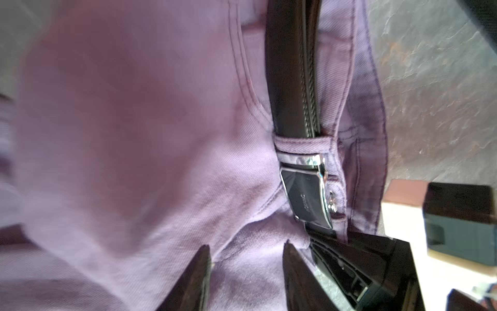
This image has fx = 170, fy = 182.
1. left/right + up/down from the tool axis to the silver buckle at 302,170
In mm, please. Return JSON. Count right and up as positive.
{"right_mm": 45, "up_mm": 13}
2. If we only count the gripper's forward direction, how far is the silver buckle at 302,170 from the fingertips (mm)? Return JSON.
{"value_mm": 59}
